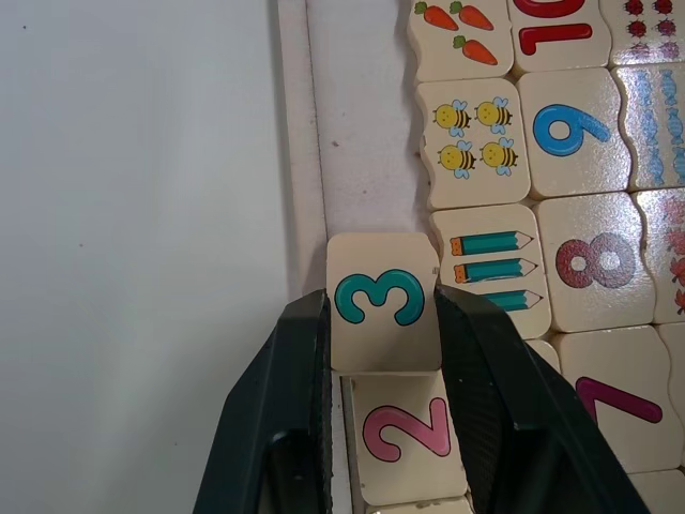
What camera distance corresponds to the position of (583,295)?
0.111 m

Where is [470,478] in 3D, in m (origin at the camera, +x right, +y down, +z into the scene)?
(0.024, 0.042, 0.079)

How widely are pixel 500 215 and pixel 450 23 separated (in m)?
0.057

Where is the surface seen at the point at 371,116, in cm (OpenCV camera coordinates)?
(0.8, -3.9, 11.9)

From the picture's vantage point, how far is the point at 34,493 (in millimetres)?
108

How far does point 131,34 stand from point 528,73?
117mm

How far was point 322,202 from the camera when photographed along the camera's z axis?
0.116m

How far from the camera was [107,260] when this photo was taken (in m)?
0.116

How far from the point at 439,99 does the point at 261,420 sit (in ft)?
0.317

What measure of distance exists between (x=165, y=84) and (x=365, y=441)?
114mm

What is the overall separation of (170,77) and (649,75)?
0.451ft

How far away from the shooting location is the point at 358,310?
97mm

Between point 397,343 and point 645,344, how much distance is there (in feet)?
0.227

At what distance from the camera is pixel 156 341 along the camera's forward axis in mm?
113

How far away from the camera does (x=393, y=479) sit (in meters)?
0.106

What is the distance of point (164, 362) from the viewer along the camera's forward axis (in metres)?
0.112

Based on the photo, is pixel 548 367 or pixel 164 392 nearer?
pixel 548 367

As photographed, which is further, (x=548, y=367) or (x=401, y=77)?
(x=401, y=77)

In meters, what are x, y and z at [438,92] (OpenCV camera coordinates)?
(0.027, -0.045, 0.118)

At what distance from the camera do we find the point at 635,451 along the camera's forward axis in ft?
0.348
